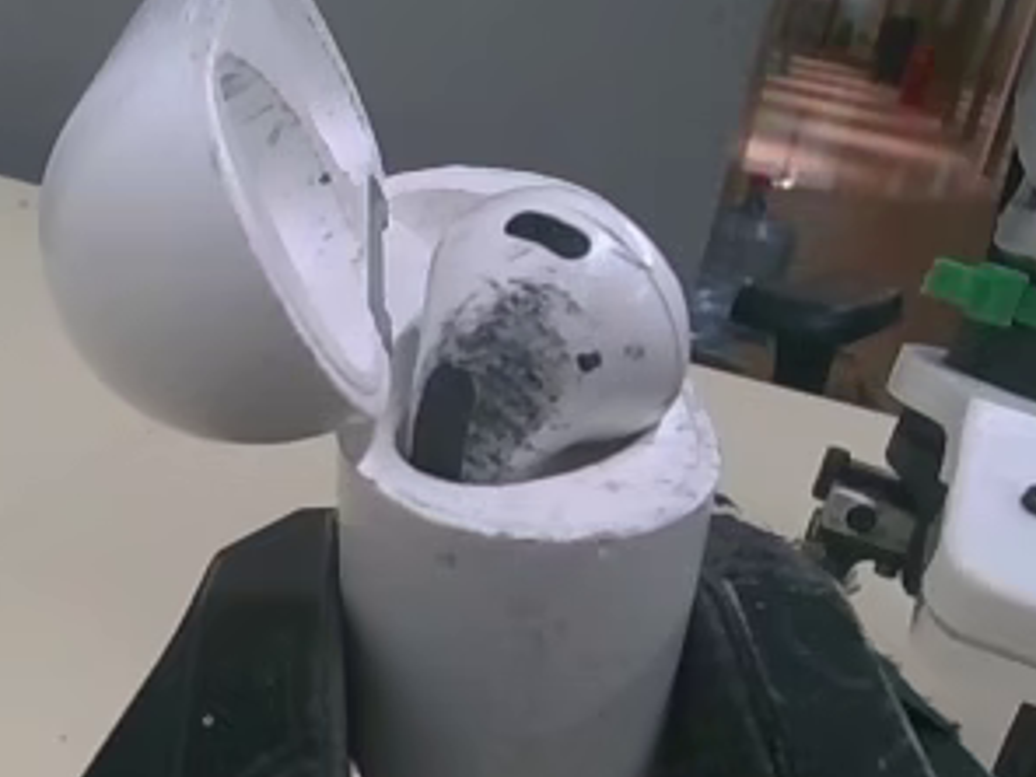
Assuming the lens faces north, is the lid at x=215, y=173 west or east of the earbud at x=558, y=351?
West.
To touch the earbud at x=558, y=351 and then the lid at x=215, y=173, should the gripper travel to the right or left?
Left.
